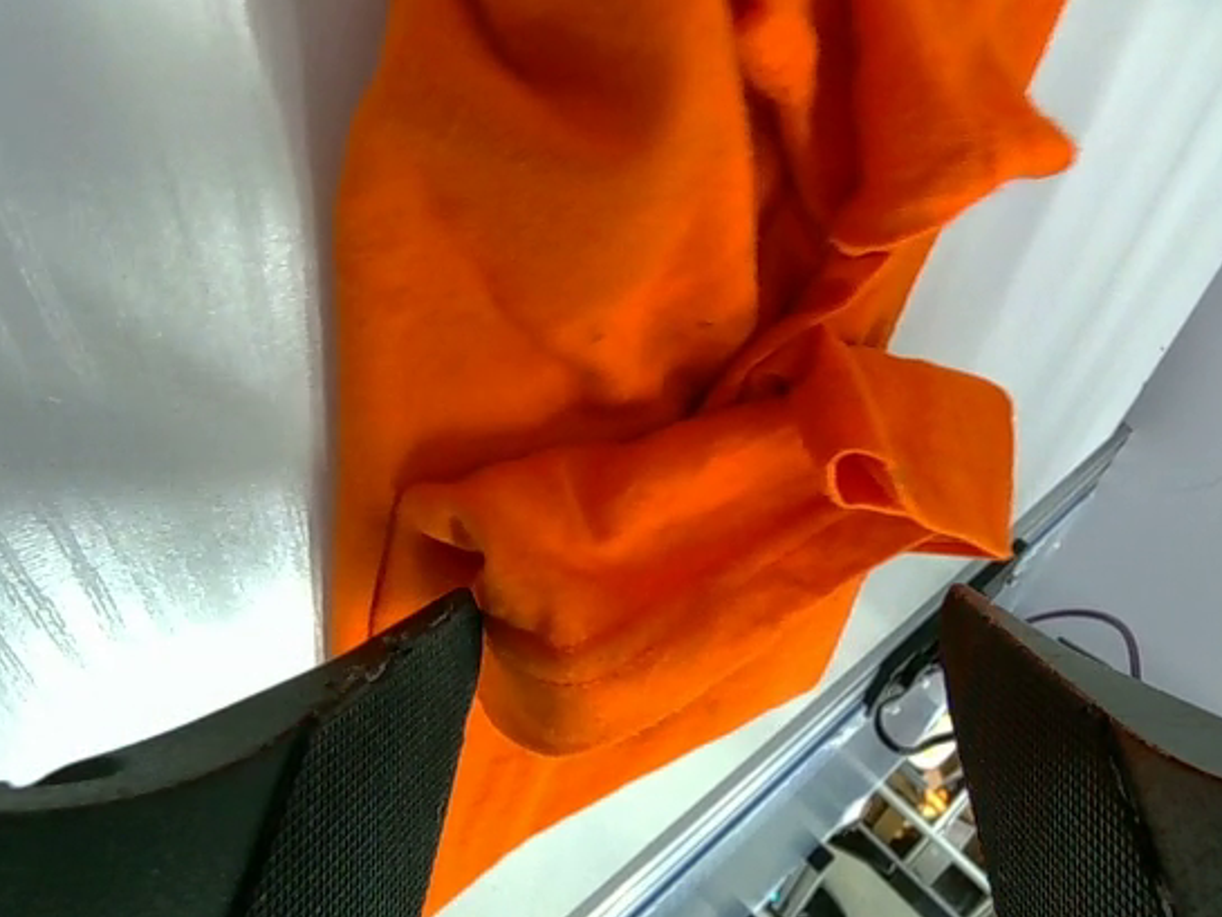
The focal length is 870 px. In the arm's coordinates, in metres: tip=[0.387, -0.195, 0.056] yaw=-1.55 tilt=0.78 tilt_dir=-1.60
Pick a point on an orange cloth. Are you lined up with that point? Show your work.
Orange cloth: at (651, 191)
Where the gripper would land if it went straight down: (609, 508)
Offset right in the picture ≈ 0.008 m
Offset up in the picture ≈ 0.066 m
Picture right, in the arm's axes = (cos(yaw), sin(yaw)) = (cos(-1.55), sin(-1.55)) = (0.021, -1.000)
Picture up, in the arm's axes = (-sin(yaw), cos(yaw)) = (1.000, 0.021)
Move = offset right × picture right + offset up × picture up = 0.008 × (0.021, -1.000) + 0.066 × (1.000, 0.021) = (0.066, -0.007) m
Target = tip + move = (0.387, -0.195) + (0.066, -0.007) = (0.453, -0.202) m
Length of the move = √(0.066² + (-0.007)²) = 0.066 m
Lined up (within 0.02 m)? 0.066 ≥ 0.02, so no
